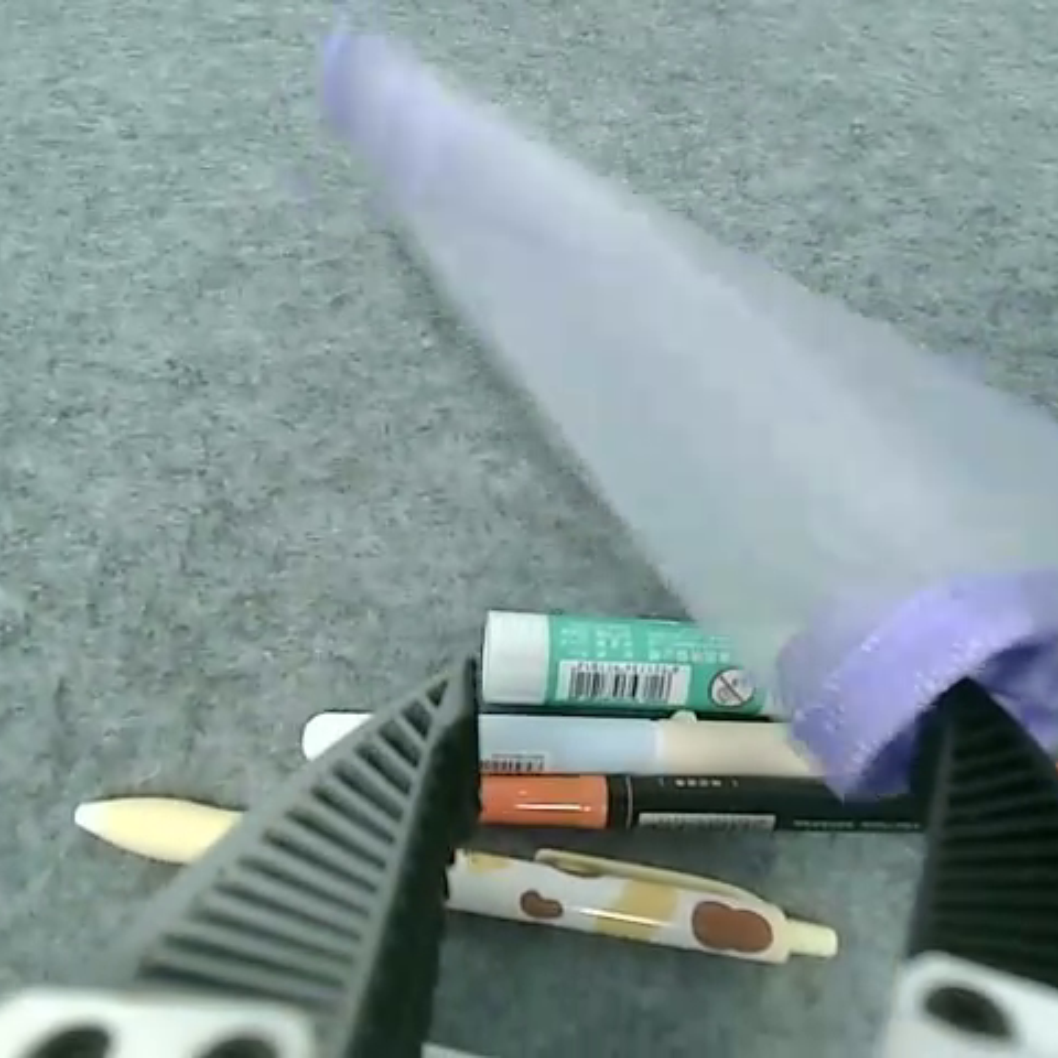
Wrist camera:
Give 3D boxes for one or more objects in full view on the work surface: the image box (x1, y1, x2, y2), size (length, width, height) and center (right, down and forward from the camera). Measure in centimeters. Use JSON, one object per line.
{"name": "green glue stick", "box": [481, 611, 778, 719], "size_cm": [6.3, 1.6, 1.6], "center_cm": [2.1, 3.2, 21.7]}

